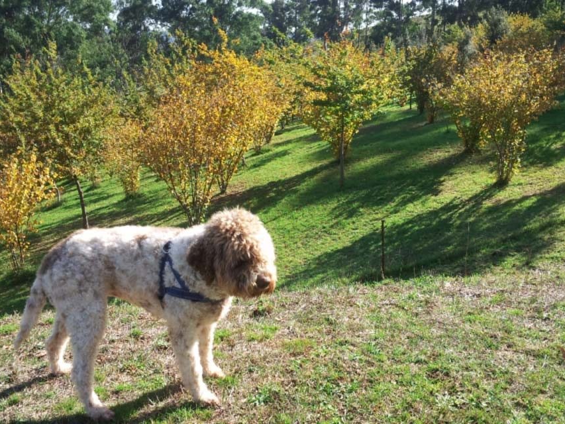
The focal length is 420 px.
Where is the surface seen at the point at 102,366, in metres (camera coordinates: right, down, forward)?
(-1.74, 1.49, 4.12)

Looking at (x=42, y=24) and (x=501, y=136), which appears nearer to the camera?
(x=501, y=136)

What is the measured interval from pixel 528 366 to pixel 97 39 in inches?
2112

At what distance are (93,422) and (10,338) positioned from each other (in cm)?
232

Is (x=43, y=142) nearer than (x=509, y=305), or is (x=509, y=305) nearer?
(x=509, y=305)

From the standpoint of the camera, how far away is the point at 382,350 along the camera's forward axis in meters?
4.06

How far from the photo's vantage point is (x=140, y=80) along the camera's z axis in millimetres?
34001

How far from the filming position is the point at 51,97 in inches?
511

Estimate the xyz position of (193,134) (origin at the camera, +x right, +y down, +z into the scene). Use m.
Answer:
(-2.32, -2.04, 11.10)

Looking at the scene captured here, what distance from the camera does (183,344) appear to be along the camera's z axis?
3288 millimetres

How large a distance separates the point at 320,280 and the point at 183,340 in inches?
241

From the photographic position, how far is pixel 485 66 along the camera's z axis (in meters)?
14.0

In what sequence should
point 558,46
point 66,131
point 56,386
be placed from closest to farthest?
point 56,386 < point 66,131 < point 558,46

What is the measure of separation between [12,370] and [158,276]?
6.78ft

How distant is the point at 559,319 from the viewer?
4.63 m

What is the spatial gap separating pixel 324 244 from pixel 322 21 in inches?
2463

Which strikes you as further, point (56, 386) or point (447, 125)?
point (447, 125)

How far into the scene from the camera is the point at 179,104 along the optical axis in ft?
37.2

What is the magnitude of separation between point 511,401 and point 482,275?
4.33 meters

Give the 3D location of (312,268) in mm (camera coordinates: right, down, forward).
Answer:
(717, 1361, 10176)

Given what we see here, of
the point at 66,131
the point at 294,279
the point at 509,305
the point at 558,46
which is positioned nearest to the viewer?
the point at 509,305

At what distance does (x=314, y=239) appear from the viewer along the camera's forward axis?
1195cm

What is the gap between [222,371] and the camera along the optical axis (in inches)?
153
